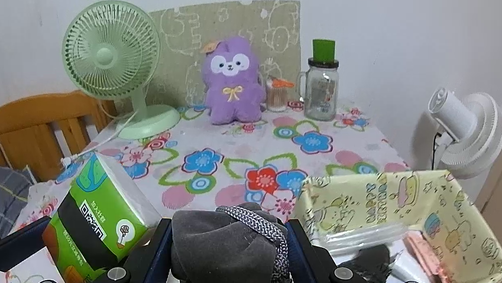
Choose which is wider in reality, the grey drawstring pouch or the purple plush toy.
The purple plush toy
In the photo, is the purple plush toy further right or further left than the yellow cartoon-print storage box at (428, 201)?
Left
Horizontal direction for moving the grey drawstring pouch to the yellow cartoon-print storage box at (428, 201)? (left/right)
Right
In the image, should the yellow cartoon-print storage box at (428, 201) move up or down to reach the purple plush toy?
Up
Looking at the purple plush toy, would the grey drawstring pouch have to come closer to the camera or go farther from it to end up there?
Farther
